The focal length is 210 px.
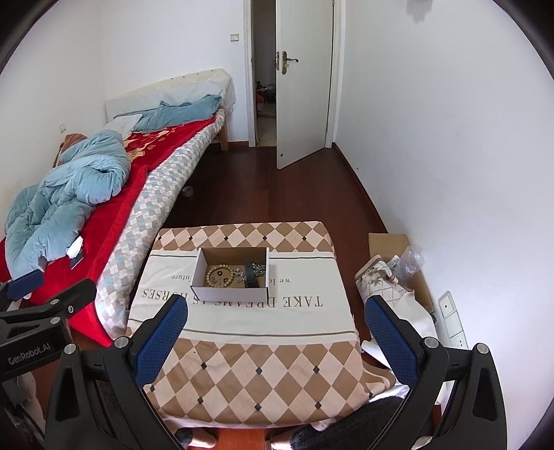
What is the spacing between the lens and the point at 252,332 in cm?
44.6

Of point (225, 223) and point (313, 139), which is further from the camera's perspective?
point (313, 139)

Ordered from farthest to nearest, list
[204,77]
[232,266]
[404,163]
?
[204,77]
[404,163]
[232,266]

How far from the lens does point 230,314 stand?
479 mm

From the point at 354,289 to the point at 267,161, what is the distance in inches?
58.67

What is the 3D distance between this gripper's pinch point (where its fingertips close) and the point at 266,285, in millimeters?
335

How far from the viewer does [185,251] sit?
617 mm

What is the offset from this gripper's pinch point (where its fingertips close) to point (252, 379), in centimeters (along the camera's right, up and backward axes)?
(-4.8, -26.3, -24.0)

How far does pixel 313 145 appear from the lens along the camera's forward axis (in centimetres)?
208.3

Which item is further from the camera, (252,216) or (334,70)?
(334,70)

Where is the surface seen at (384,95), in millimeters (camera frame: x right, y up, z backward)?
(687, 883, -998)

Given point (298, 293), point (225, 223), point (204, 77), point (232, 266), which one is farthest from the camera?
point (204, 77)

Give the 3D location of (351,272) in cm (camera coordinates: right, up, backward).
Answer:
(41.6, -20.4, -110.9)

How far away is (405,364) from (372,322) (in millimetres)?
36

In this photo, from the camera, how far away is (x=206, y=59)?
1.486 meters

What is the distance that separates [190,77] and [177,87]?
169 millimetres

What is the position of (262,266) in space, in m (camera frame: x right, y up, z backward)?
(-0.034, -0.085, -0.576)

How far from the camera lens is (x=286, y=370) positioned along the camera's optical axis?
1.261ft

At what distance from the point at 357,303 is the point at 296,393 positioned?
0.731 m

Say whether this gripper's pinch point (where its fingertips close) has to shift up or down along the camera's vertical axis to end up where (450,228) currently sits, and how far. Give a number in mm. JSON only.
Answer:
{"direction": "up", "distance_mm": 62}

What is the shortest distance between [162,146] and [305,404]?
150.8cm

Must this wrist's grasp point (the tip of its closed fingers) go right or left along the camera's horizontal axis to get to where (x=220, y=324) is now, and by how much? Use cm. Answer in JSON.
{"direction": "left", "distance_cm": 13.0}

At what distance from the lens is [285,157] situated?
72.40 inches

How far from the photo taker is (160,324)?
0.079 meters

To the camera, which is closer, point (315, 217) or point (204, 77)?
point (315, 217)

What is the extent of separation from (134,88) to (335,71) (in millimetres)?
2168

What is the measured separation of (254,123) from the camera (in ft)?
6.783
